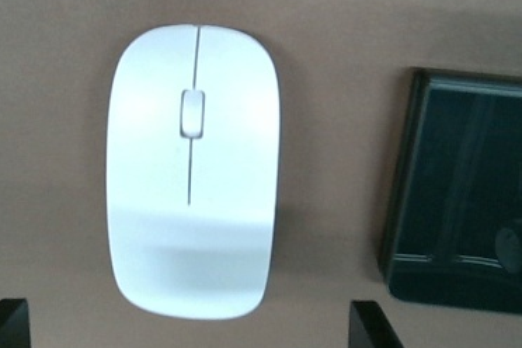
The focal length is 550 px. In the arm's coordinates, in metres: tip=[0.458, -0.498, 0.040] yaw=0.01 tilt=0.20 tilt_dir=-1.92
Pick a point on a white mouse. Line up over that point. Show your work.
White mouse: pixel (192, 190)
Spot straight below the gripper: (199, 282)
Error right in the image ≈ 0.000 m
Error up in the image ≈ 0.037 m
Image right, in the arm's axes = (cos(yaw), sin(yaw)) = (cos(0.01), sin(0.01)) = (1.000, 0.010)
Image up, in the arm's axes = (-sin(yaw), cos(yaw)) = (-0.010, 1.000)
Move = error right × image right + error up × image up = 0.000 × (1.000, 0.010) + 0.037 × (-0.010, 1.000) = (0.000, 0.037) m
Goal = tip + move = (0.458, -0.498) + (0.000, 0.037) = (0.458, -0.461) m
Length of the move = √(0.000² + 0.037²) = 0.037 m
Lined up already (within 0.02 m)? 0.037 ≥ 0.02, so no
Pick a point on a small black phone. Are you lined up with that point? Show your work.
Small black phone: pixel (514, 195)
Spot straight below the gripper: (199, 282)
Error right in the image ≈ 0.105 m
Error up in the image ≈ 0.032 m
Image right, in the arm's axes = (cos(yaw), sin(yaw)) = (cos(0.01), sin(0.01)) = (1.000, 0.010)
Image up, in the arm's axes = (-sin(yaw), cos(yaw)) = (-0.010, 1.000)
Move = error right × image right + error up × image up = 0.105 × (1.000, 0.010) + 0.032 × (-0.010, 1.000) = (0.105, 0.033) m
Goal = tip + move = (0.458, -0.498) + (0.105, 0.033) = (0.563, -0.465) m
Length of the move = √(0.105² + 0.033²) = 0.110 m
Lined up (within 0.02 m)? 0.110 ≥ 0.02, so no
